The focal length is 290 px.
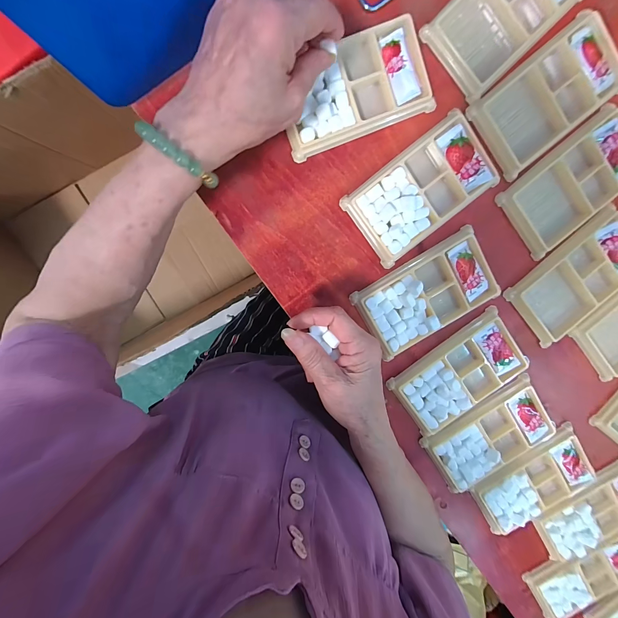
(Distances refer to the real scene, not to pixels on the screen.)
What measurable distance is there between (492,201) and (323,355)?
229mm

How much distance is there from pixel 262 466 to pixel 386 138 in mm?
316

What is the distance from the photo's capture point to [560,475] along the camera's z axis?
33.1 cm

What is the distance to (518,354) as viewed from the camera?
30.3 centimetres

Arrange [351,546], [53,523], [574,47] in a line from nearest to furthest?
1. [53,523]
2. [351,546]
3. [574,47]

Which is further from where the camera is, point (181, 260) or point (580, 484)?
point (181, 260)

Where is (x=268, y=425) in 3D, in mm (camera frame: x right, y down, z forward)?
(-40, 114, 281)

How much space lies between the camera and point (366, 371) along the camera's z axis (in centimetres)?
23.1

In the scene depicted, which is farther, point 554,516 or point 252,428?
point 554,516

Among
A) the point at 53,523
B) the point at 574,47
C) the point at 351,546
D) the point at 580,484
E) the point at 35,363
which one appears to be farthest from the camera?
the point at 580,484

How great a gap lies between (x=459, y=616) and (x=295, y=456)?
7.29 inches

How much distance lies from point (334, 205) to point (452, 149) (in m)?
0.119

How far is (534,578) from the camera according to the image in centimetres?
35.8

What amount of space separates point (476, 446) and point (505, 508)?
0.090 m

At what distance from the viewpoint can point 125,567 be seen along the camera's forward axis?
15.2cm

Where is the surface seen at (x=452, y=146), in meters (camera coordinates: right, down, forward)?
(0.132, -0.150, 0.265)

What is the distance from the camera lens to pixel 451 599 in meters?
0.254

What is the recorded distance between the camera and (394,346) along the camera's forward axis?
291 mm

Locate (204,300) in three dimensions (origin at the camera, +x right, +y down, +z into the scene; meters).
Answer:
(-0.234, -0.020, 0.648)

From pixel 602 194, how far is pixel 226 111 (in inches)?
14.23

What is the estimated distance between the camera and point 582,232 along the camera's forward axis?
287mm

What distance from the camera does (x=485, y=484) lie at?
1.057 ft

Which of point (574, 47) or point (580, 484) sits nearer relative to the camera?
point (574, 47)
